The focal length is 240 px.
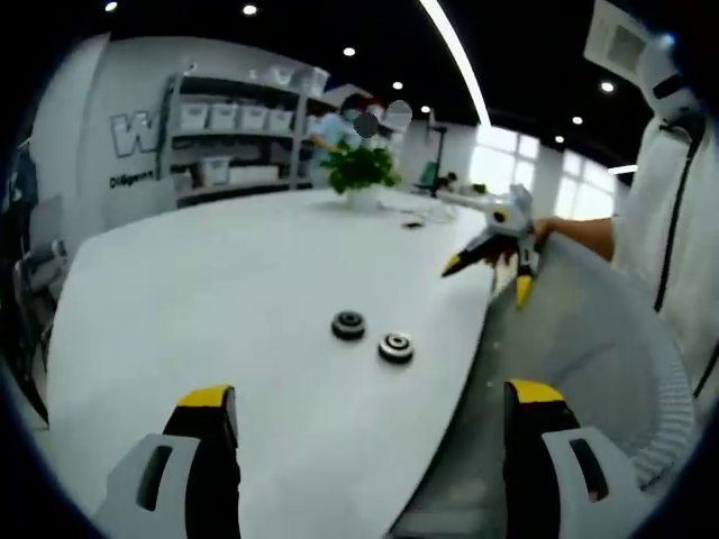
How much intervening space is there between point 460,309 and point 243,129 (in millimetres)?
2371

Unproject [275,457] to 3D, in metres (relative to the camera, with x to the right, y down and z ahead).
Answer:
(-0.073, 0.148, 0.143)

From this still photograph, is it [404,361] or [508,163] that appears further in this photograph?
[508,163]

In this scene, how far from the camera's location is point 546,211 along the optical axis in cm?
396.3

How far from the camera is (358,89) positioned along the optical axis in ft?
10.759

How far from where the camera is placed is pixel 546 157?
3.599 m

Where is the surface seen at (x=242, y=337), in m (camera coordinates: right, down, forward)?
(-0.153, 0.076, 0.262)

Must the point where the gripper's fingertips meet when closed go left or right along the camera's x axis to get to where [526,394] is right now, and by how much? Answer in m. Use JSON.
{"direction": "right", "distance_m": 0.069}

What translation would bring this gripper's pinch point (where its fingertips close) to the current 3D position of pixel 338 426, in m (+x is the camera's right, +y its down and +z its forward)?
(-0.028, 0.076, 0.069)

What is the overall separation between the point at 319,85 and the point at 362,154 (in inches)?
93.32

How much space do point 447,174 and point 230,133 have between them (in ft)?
14.004

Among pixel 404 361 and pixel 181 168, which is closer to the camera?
pixel 404 361

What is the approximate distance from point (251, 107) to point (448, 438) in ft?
8.503

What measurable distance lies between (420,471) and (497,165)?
5.649 metres

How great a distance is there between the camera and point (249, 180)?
233.0 centimetres

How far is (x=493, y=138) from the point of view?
162.43 inches

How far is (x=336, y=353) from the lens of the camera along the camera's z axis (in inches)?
10.63

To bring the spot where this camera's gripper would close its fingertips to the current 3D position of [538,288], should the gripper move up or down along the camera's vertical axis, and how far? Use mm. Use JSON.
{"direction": "up", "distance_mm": 39}

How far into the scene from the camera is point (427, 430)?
0.187 m

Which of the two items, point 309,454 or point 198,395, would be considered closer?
point 198,395

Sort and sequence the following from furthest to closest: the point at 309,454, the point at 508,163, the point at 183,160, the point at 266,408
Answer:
the point at 508,163 → the point at 183,160 → the point at 266,408 → the point at 309,454

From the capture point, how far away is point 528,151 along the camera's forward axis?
379.2 cm

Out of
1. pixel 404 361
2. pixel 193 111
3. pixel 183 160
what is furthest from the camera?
pixel 183 160

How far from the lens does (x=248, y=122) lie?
176.0 centimetres

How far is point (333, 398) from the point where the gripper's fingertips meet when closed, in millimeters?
120

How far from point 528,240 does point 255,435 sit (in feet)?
1.632

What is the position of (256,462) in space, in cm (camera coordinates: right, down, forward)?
(-8.8, 15.0, 13.4)
